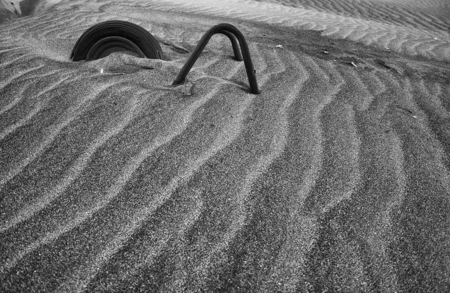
**Question:** Report the point-to-point distance between the rusted metal pipe at (x=202, y=46) and the black rubber tire at (x=117, y=31). Measure in feet. Digits only.
**Answer:** 2.3

**Question:** Width of the rusted metal pipe at (x=202, y=46) please. Measure in feet. Digits only.
**Answer:** 1.4

**Question:** hey which is further back, the black rubber tire at (x=117, y=31) or the rusted metal pipe at (x=202, y=46)
**Answer:** black rubber tire

